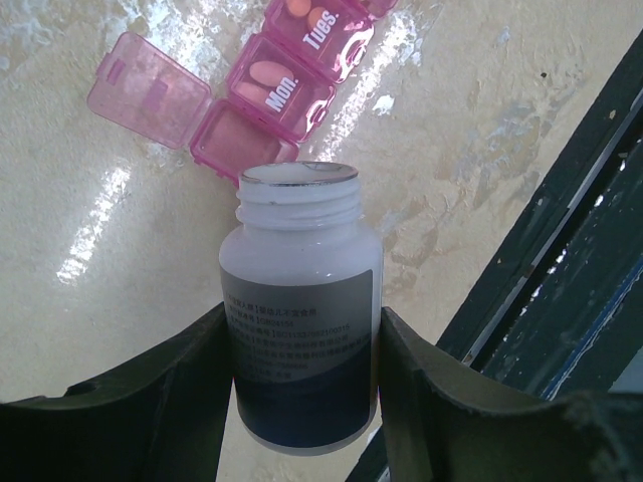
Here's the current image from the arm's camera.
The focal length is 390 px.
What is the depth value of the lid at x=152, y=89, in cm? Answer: about 13.0 cm
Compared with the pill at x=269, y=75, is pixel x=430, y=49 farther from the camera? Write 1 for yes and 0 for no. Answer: 1
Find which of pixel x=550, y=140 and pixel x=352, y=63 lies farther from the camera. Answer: pixel x=550, y=140
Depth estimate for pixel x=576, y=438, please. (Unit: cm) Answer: about 3.2 cm
